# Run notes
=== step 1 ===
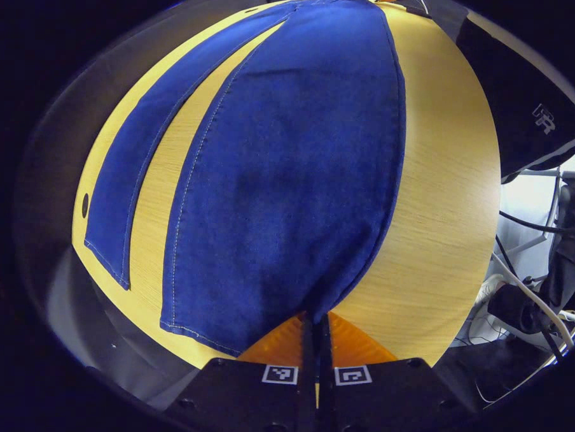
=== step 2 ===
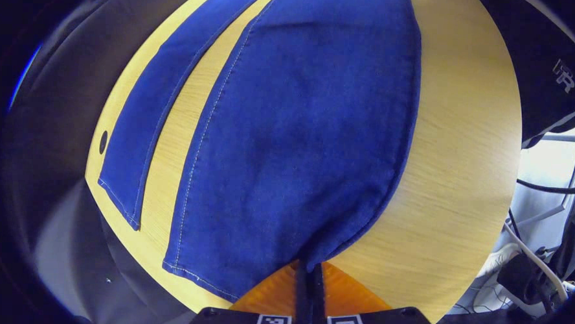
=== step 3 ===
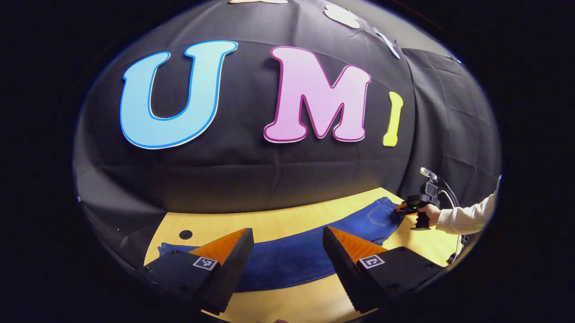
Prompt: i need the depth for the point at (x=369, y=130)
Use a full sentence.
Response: Relative to the camera, the point at (x=369, y=130) sits at a depth of 47.9 cm.

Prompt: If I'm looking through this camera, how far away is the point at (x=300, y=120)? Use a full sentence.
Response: The z-distance from the camera to the point at (x=300, y=120) is 37.3 cm.

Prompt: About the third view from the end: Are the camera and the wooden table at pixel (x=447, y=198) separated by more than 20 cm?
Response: no

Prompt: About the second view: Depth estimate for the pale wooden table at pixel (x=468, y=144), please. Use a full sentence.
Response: The distance from the camera to the pale wooden table at pixel (x=468, y=144) is 10.9 cm.

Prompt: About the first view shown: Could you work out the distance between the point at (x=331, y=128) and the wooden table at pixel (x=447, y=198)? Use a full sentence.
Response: The estimated distance from the wooden table at pixel (x=447, y=198) to the point at (x=331, y=128) is 11.0 cm.

